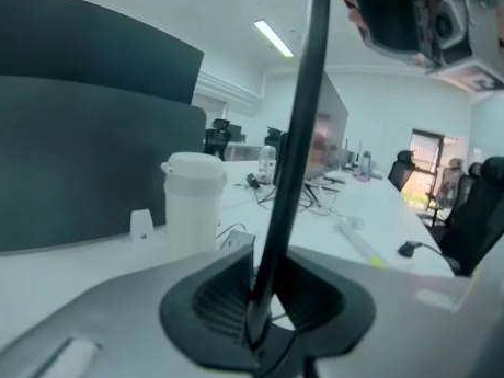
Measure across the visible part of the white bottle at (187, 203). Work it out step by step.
Real size ≈ 7.1 cm
Edges: (165, 206), (219, 201)
Size in pixels = √((219 − 165)² + (206 − 201)²) = 54 px
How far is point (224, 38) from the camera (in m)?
3.33
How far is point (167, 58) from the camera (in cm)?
38.0
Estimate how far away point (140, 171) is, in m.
0.25
